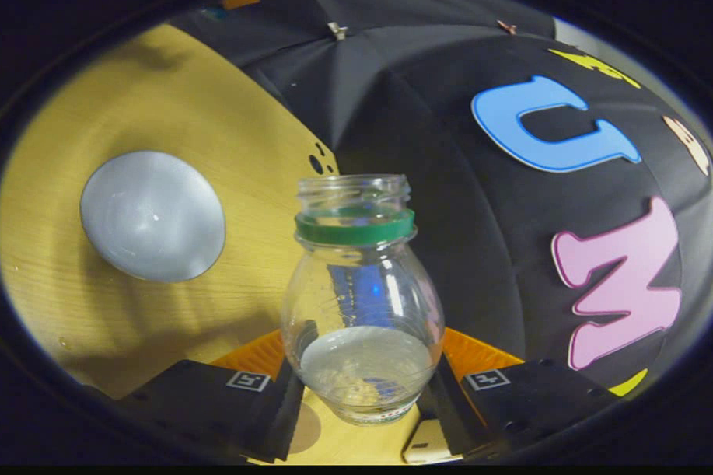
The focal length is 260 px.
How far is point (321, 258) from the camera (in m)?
0.09
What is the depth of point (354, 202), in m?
0.08
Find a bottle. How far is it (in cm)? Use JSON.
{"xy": [361, 316], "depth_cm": 8.4}
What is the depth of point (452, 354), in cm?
10.5
